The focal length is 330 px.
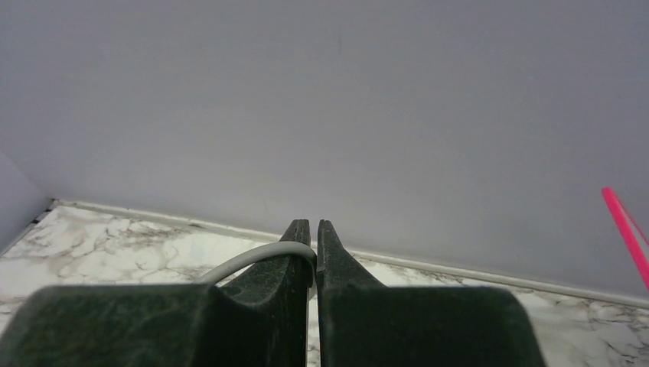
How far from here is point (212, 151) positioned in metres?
0.456

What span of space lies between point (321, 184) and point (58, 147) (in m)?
0.463

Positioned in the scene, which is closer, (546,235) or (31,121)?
(546,235)

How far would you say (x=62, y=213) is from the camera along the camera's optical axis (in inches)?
25.08

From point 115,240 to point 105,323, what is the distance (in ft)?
2.142

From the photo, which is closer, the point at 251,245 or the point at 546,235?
the point at 546,235

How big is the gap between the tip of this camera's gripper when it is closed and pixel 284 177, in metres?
0.312

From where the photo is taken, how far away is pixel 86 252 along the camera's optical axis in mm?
564

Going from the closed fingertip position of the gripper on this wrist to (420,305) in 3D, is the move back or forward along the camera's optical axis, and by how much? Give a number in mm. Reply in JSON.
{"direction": "back", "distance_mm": 117}

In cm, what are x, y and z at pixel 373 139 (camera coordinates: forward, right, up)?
(36.8, 5.2, 5.1)

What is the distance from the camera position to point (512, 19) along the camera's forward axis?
0.253 metres

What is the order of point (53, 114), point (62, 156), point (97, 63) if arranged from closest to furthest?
point (97, 63) → point (53, 114) → point (62, 156)

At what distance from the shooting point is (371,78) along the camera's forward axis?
316mm

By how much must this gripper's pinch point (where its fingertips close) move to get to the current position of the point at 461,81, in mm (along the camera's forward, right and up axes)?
(149, 127, 113)

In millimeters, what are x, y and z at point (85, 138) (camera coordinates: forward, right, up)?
(513, -377, 75)

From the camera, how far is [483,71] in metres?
0.286

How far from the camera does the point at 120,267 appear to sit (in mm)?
535

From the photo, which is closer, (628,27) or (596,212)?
(628,27)

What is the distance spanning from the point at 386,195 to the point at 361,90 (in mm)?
152

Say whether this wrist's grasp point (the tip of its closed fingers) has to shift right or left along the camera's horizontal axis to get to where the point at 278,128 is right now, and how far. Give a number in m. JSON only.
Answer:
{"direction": "left", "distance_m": 0.052}

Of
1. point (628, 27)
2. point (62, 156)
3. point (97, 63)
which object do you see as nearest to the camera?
point (628, 27)

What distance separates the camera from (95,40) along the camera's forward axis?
36.9 cm

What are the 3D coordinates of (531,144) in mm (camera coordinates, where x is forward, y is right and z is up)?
(325, 203, 41)

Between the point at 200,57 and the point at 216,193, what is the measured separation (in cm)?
23.5

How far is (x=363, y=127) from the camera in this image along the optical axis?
36.0cm

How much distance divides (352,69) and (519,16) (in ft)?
0.459

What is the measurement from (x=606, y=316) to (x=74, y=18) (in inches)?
28.50
